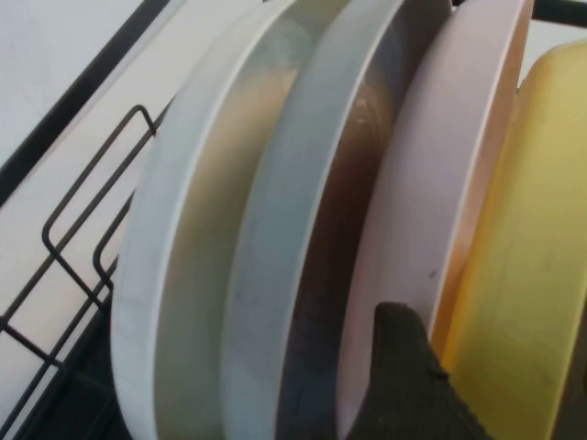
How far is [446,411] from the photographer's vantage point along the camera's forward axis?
0.266 feet

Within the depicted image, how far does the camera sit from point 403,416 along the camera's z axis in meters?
0.079

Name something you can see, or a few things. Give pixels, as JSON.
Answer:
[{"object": "pale green plate", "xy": [174, 258]}, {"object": "grey plate", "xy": [302, 228]}, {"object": "pale pink plate", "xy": [431, 211]}]

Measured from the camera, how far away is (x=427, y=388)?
0.087m

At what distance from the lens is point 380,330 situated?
105mm

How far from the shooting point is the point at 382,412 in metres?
0.080

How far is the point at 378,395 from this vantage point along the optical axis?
0.085m
